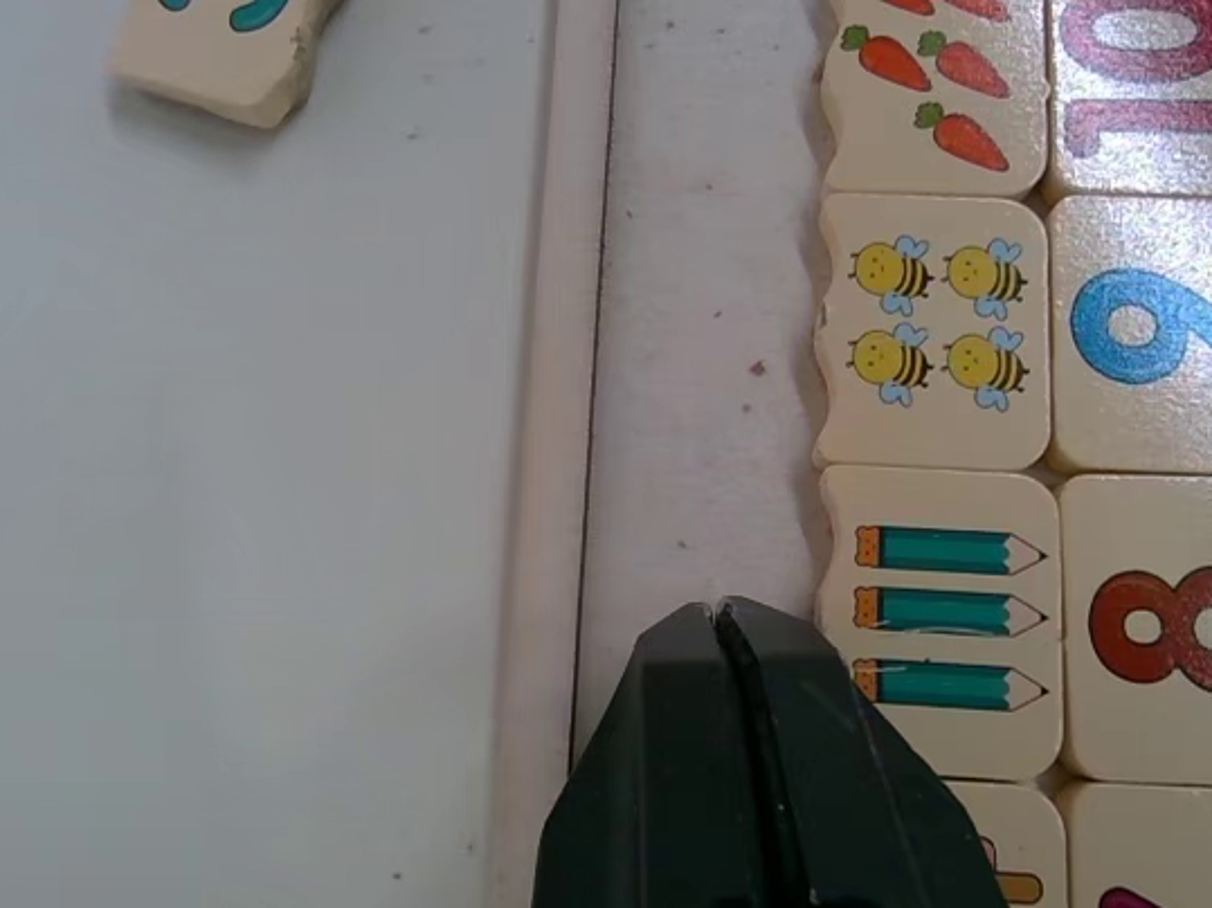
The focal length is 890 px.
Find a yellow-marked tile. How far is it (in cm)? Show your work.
Pixel: (1190, 684)
Edges: (1187, 479), (1195, 782)
Span in pixels = sqrt((1195 - 1187)**2 + (782 - 479)**2) = 303 px
True span ~ 3.4 cm
Depth = focal length * true span / span in pixels = 890 * 3.4 / 303 = 10.0 cm
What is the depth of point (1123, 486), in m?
0.10
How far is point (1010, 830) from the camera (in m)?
0.10
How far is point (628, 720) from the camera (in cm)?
7.4
